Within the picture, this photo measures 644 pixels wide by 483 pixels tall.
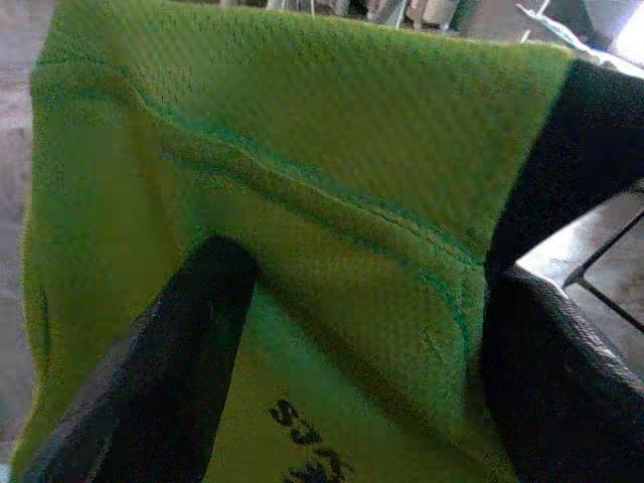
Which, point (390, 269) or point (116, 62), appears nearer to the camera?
point (390, 269)

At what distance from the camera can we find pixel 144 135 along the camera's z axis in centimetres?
9.6

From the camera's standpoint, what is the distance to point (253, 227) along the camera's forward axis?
8.7cm

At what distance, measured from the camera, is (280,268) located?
3.41 inches

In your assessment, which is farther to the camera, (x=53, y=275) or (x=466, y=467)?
(x=53, y=275)

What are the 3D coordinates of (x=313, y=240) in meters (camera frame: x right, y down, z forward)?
(-0.002, 0.000, 0.078)

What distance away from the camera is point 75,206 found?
10.5cm

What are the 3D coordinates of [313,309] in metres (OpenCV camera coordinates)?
(-0.003, 0.015, 0.088)

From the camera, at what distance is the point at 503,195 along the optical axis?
62 mm

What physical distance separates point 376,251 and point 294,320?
32 mm

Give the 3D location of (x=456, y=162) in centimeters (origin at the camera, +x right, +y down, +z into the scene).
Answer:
(2.0, -1.2, 6.3)

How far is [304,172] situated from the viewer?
3.00 inches

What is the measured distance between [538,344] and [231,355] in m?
0.058

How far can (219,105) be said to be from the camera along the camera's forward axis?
8.3 cm

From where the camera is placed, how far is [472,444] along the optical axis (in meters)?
0.078

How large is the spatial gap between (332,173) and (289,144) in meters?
0.011

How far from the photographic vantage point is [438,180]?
65mm

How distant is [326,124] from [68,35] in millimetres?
72

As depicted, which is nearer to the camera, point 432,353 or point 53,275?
point 432,353

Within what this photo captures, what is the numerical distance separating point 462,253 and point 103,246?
3.64 inches
